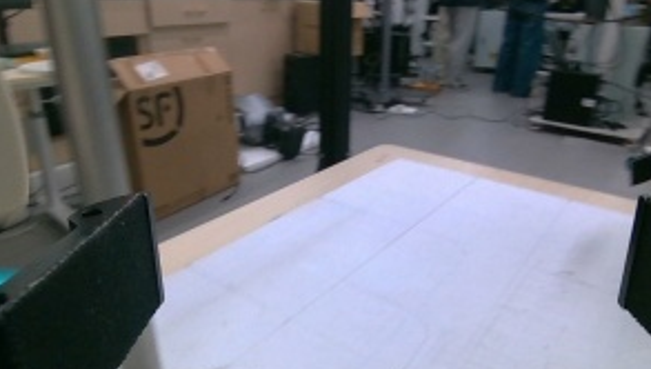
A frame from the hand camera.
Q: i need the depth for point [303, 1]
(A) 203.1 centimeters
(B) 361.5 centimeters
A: B
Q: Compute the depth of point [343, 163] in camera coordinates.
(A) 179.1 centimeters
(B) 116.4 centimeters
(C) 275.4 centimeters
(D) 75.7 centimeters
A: D
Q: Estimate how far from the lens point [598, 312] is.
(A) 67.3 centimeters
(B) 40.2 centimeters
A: B
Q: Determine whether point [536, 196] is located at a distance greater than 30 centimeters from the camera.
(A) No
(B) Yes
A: B
